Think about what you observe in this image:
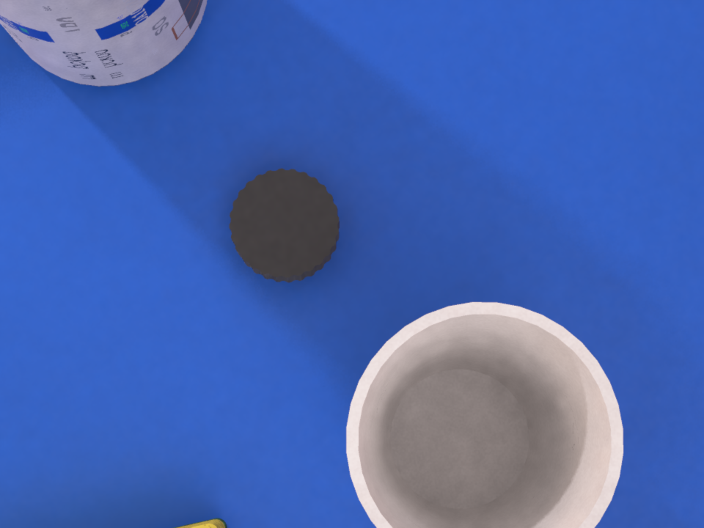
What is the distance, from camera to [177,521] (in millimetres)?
471

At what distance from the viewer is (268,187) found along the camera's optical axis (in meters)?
0.466

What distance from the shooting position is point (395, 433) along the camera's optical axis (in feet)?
1.542

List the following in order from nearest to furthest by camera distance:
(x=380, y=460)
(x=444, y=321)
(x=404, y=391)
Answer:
(x=444, y=321) < (x=380, y=460) < (x=404, y=391)

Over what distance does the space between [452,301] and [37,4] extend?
0.531ft

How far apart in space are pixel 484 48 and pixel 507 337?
0.116m

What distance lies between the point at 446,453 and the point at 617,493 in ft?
0.179

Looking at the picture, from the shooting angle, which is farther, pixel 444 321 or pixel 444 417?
pixel 444 417

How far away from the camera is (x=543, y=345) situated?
15.79 inches

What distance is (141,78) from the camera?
1.580 ft

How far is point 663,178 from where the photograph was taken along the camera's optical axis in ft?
1.584

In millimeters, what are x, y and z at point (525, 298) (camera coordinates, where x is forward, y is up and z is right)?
(479, -11, 54)

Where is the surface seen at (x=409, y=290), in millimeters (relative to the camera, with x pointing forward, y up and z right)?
(479, -8, 18)

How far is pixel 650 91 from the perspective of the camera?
486 mm

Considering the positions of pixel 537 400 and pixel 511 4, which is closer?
pixel 537 400

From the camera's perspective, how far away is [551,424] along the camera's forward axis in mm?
441

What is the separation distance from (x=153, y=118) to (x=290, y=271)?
6.9 cm
